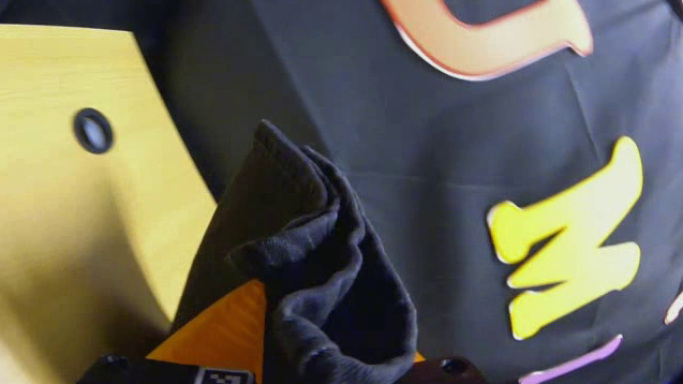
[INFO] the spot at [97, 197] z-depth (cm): 27.1
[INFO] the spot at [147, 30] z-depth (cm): 38.5
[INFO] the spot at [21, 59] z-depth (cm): 19.7
